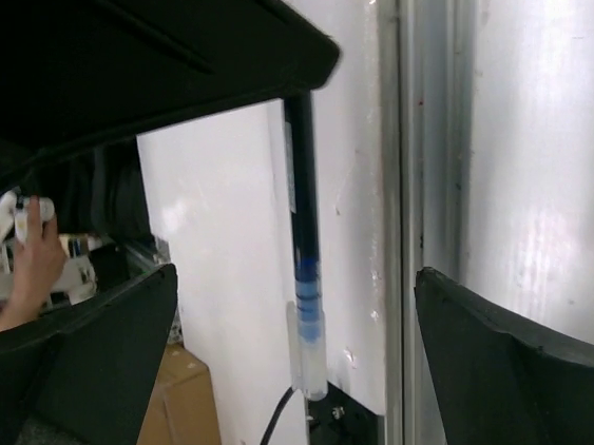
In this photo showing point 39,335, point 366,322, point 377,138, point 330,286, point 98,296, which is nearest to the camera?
point 39,335

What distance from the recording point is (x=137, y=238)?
87.2cm

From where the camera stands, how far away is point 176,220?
672 mm

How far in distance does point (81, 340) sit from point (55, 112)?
0.164 feet

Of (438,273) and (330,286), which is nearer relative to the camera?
(438,273)

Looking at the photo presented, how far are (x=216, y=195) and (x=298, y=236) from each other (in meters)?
0.407

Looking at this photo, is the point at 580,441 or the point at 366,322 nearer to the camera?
the point at 580,441

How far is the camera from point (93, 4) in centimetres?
8.9

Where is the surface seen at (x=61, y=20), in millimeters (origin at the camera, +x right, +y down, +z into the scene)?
(-50, -43, 88)

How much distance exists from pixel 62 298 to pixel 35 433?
94.9 cm

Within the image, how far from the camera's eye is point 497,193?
0.228 m

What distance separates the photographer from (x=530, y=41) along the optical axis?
0.199 meters

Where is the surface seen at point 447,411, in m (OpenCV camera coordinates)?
(0.042, 0.052, 0.112)

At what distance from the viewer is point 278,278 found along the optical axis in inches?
17.63

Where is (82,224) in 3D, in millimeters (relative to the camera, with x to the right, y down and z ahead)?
(-492, 4, 965)

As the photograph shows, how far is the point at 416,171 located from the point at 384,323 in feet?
0.397

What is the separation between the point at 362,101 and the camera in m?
0.288

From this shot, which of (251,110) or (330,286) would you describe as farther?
(251,110)

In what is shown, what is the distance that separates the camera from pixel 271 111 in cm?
39.3

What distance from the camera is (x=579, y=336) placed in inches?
8.16

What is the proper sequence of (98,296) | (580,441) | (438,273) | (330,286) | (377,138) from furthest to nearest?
1. (330,286)
2. (377,138)
3. (438,273)
4. (98,296)
5. (580,441)

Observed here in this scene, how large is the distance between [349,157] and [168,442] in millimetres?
575

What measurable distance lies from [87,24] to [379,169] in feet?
0.740
